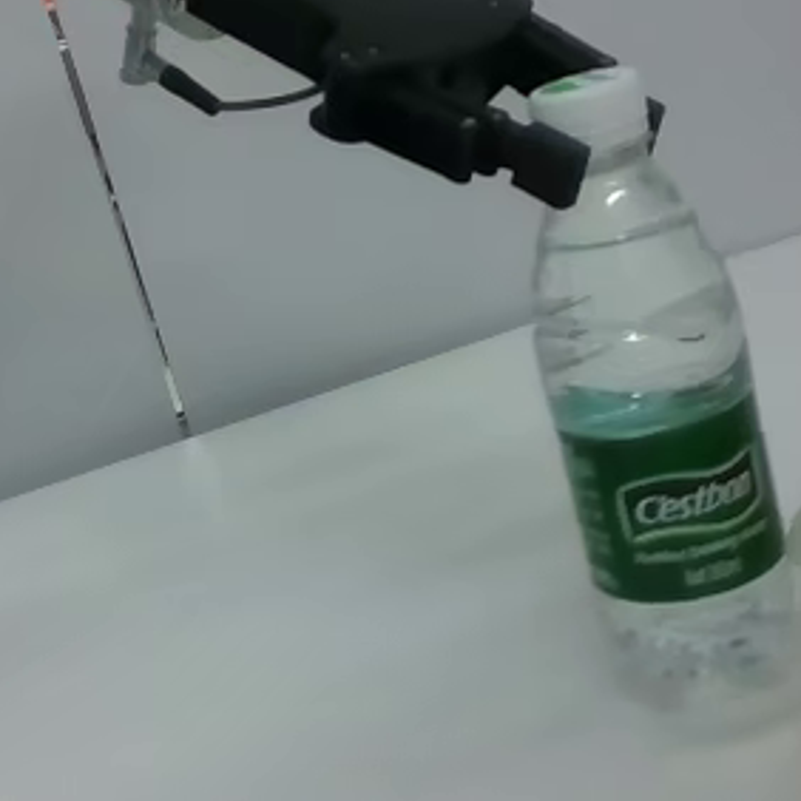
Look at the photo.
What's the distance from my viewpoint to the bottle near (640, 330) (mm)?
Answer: About 511 mm from the camera.
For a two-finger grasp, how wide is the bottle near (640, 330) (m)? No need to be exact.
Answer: I'd estimate 0.06 m.
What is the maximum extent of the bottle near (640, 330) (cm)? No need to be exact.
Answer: I make the bottle near (640, 330) about 21 cm.
